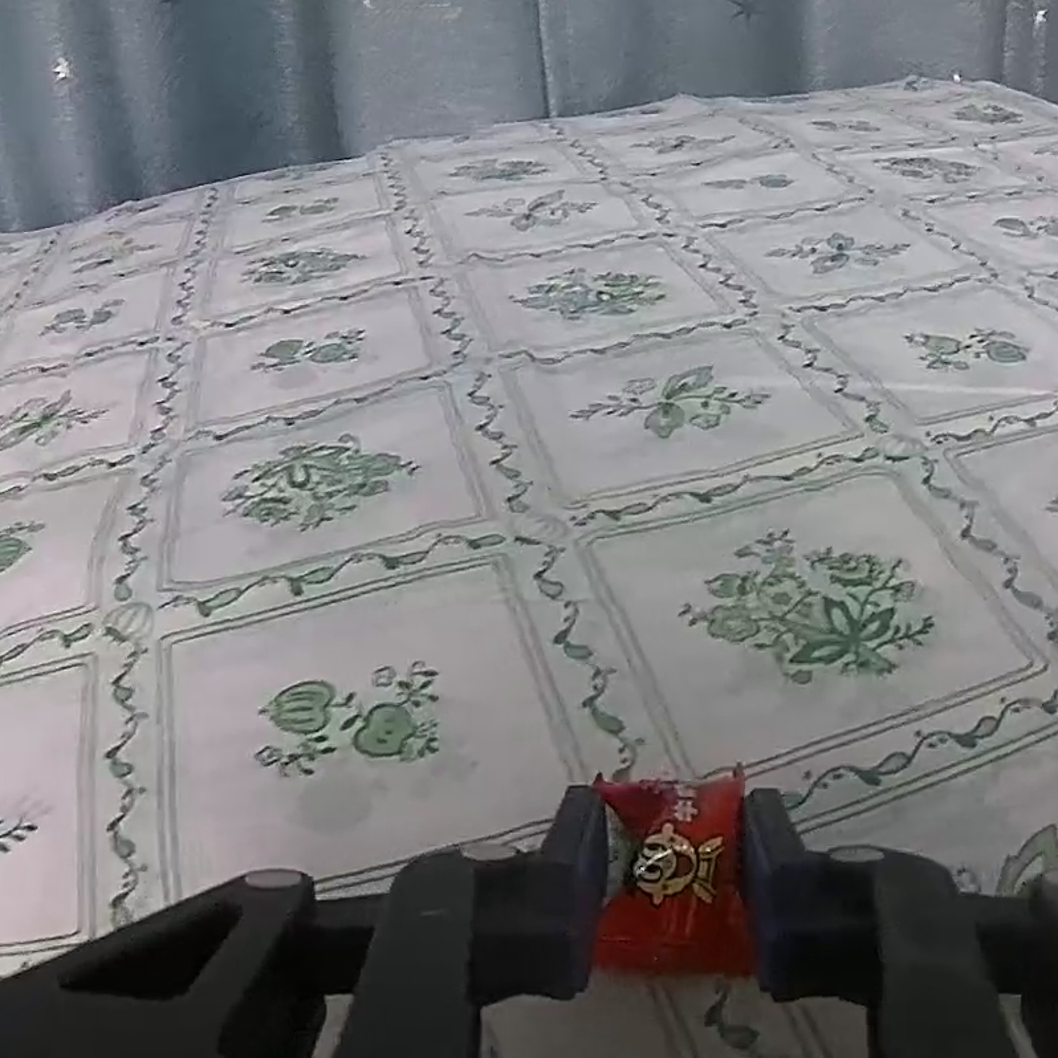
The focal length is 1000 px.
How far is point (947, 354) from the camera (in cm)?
30.6
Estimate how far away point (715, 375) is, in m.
0.29
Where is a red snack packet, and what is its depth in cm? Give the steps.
Pixel: (676, 919)
Edges: (672, 782), (672, 972)
Apparent size = 972 - 782 = 190 px
Real size ≈ 2.9 cm
Distance = focal length · real size / apparent size = 1000 · 2.9 / 190 = 15.3 cm
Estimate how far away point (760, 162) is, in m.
0.46
